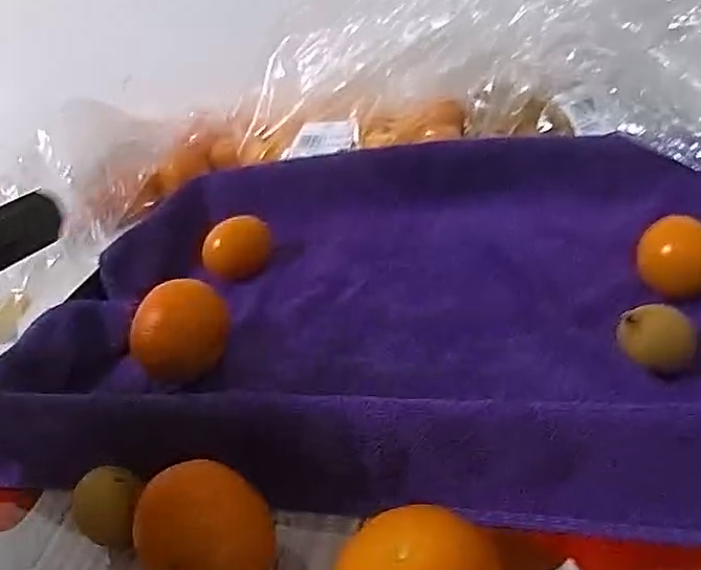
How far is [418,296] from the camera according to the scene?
27.2cm

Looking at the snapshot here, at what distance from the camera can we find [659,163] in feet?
0.919

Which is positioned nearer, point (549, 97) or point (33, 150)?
point (549, 97)

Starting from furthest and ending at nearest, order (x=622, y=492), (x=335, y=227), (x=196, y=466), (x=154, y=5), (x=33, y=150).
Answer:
1. (x=154, y=5)
2. (x=33, y=150)
3. (x=335, y=227)
4. (x=196, y=466)
5. (x=622, y=492)

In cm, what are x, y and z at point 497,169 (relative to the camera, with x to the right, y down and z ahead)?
(7.3, -6.1, 32.4)

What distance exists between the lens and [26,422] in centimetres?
22.8

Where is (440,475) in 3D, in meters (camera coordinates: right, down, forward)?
(0.024, 0.050, 0.165)

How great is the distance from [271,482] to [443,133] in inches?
10.66

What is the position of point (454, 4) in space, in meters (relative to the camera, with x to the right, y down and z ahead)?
(0.063, -0.198, 0.417)

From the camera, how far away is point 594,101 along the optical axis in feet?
1.074

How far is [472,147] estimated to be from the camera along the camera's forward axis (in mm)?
329

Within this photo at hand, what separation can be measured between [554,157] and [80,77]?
19.55 inches

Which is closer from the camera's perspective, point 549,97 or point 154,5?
point 549,97

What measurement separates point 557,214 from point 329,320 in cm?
12.5

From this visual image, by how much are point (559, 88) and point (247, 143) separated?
0.757ft

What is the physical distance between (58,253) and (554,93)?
0.331 m

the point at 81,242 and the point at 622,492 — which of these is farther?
the point at 81,242

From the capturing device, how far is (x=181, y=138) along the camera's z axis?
0.482m

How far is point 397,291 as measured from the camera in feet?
0.911

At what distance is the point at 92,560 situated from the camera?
7.77 inches

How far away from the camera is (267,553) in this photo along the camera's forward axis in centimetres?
16.2

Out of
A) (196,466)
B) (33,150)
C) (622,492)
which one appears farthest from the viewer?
(33,150)

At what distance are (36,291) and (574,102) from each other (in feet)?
1.198
